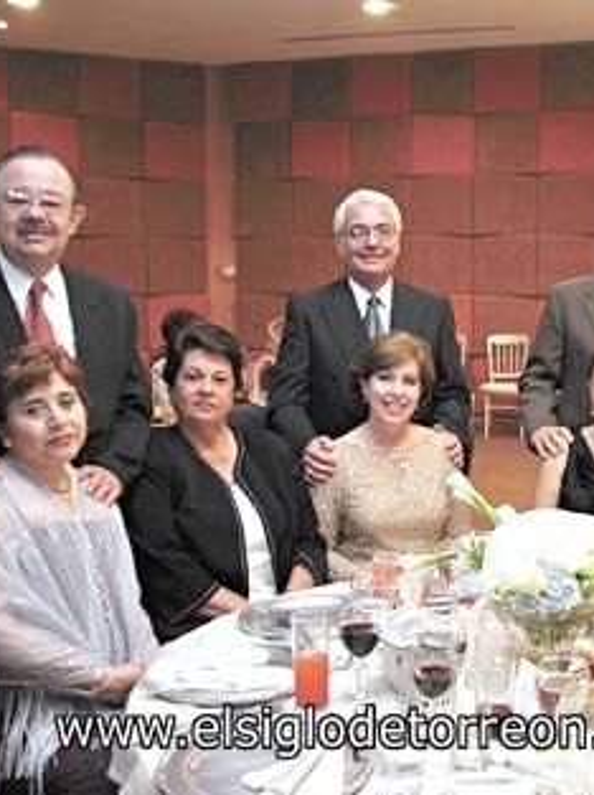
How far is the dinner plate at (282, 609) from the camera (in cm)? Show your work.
Endpoints: (237, 625), (348, 601)
Physical size ≈ 23.5 cm
Size in pixels = sqrt((348 - 237)^2 + (625 - 601)^2) = 114 px
Focal length ≈ 1100 px
Distance from the camera = focal length * physical size / size in pixels = 1100 * 23.5 / 114 = 226.8 cm
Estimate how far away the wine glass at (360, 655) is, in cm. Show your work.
Endpoints: (365, 596), (355, 702)
Physical size ≈ 17.7 cm
Size in pixels = sqrt((365 - 355)^2 + (702 - 596)^2) = 106 px
Distance from the camera = focal length * physical size / size in pixels = 1100 * 17.7 / 106 = 183.7 cm
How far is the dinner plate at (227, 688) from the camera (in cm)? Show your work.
Endpoints: (144, 687), (292, 681)
Physical size ≈ 24.4 cm
Size in pixels = sqrt((292 - 144)^2 + (687 - 681)^2) = 148 px
Distance from the camera = focal length * physical size / size in pixels = 1100 * 24.4 / 148 = 181.4 cm
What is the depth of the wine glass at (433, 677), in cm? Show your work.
Endpoints: (440, 632), (431, 711)
Physical size ≈ 11.7 cm
Size in pixels = sqrt((440 - 431)^2 + (711 - 632)^2) = 80 px
Distance from the camera = focal length * physical size / size in pixels = 1100 * 11.7 / 80 = 160.9 cm
